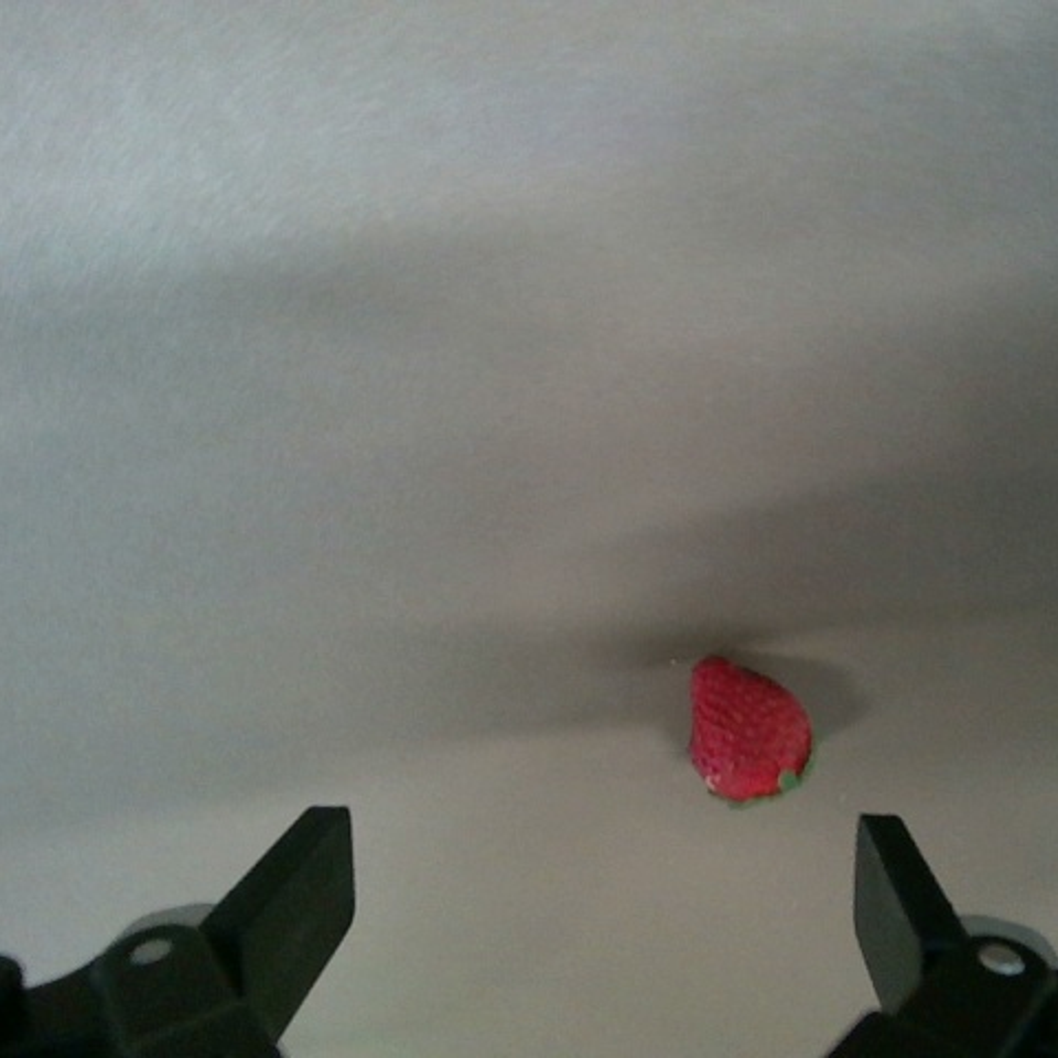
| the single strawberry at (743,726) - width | 30 mm |
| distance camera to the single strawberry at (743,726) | 207 mm |
